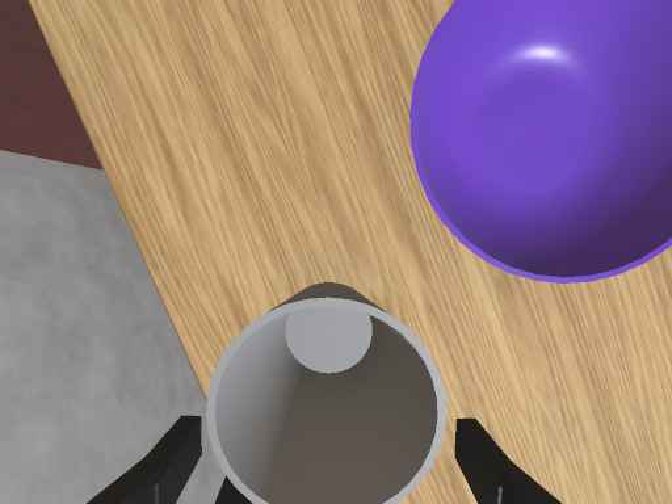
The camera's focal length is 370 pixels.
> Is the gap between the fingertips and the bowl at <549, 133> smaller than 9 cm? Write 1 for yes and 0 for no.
0
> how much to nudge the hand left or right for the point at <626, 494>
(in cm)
About 18.9 cm to the right, I think.
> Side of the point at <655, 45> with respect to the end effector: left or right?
right
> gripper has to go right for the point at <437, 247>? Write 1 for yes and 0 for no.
1
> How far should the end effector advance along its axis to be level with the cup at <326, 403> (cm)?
That'd be 4.7 cm.
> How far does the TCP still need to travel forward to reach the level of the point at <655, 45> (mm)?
55 mm.
